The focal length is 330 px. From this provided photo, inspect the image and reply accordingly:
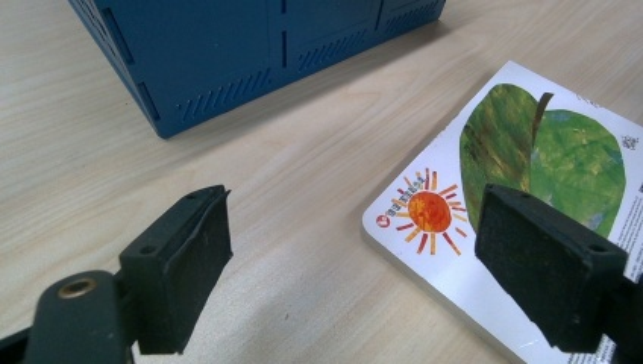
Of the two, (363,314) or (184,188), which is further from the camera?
(184,188)

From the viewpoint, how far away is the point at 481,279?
15.2 cm

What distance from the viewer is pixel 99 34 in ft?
0.60

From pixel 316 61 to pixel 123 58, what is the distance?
0.399 feet

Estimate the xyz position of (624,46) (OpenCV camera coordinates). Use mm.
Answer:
(270, -122, 293)

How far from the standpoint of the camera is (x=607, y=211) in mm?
173

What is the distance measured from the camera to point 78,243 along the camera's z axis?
0.15 metres

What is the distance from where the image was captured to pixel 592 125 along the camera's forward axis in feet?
0.67

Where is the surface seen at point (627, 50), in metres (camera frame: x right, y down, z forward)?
(0.269, -0.116, 0.289)

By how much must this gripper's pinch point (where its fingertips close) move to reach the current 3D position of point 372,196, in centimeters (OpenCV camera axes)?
(1.8, 0.0, 6.9)

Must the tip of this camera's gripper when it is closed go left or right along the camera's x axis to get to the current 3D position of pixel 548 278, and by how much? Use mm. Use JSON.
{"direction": "right", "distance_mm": 40}

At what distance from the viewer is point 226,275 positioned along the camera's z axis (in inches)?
6.01

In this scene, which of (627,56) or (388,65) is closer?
(388,65)

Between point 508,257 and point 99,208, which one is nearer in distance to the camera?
point 508,257

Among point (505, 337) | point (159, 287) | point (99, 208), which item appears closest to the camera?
point (159, 287)

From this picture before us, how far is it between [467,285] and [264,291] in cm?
9.3

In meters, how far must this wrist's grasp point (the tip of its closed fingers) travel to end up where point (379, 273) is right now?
0.06

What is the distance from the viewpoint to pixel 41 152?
0.592ft

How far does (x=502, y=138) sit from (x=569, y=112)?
5.6cm

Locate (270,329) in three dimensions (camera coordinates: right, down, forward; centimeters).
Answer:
(-2.2, 6.4, 14.1)

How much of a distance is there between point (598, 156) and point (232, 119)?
218 mm

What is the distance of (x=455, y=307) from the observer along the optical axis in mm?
147

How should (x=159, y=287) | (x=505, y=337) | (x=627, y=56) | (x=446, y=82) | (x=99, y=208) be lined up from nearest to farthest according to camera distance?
1. (x=159, y=287)
2. (x=505, y=337)
3. (x=99, y=208)
4. (x=446, y=82)
5. (x=627, y=56)

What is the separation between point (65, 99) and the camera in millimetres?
202

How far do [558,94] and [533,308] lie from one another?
201mm

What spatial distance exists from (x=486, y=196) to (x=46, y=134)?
227mm

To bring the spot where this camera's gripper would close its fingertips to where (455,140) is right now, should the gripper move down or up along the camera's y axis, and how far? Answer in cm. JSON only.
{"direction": "up", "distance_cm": 3.2}
